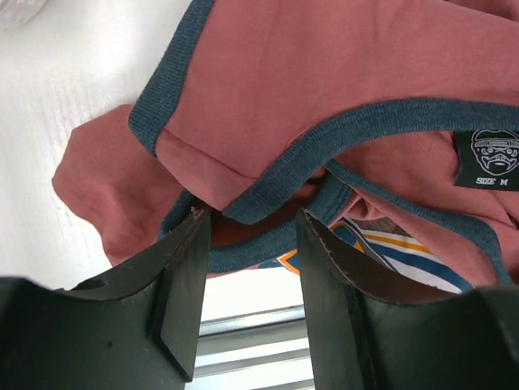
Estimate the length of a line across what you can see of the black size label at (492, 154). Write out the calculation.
True size ≈ 2.8 cm
Opposite edges: (491, 189), (494, 131)
Apparent size = √((494 − 491)² + (189 − 131)²) = 58 px
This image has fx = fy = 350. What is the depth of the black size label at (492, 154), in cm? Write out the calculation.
Distance = focal length × true size / apparent size = 350 × 2.8 / 58 = 16.9 cm
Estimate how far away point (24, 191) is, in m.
0.237
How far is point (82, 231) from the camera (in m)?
0.245
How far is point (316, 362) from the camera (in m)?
0.105
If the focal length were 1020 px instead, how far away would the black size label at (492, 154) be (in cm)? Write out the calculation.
Distance = focal length × true size / apparent size = 1020 × 2.8 / 58 = 49.2 cm
